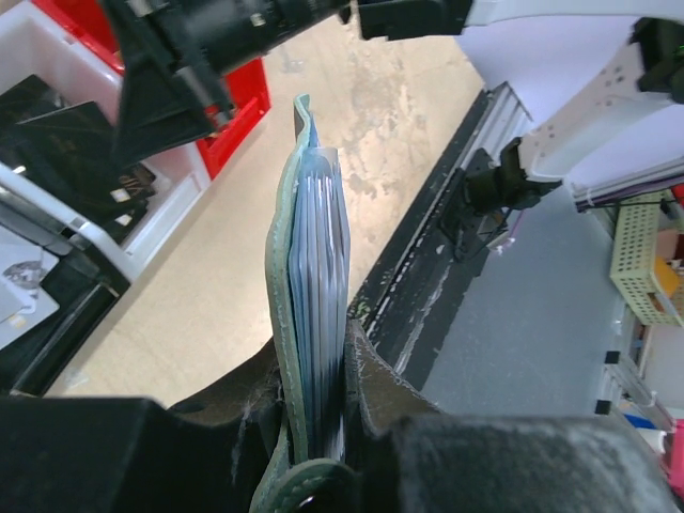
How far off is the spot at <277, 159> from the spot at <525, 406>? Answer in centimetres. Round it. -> Roughly 53 cm
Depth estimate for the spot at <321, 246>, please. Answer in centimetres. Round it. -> Roughly 11 cm
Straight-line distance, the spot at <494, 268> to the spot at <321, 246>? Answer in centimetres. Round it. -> Roughly 62 cm
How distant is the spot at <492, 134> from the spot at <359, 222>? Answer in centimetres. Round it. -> Roughly 37 cm
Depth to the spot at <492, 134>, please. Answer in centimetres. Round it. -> Roughly 75 cm
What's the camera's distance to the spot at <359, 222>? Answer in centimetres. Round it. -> Roughly 54 cm
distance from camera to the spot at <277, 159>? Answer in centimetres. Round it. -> Roughly 49 cm
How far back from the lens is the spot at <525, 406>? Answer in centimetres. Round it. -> Roughly 66 cm
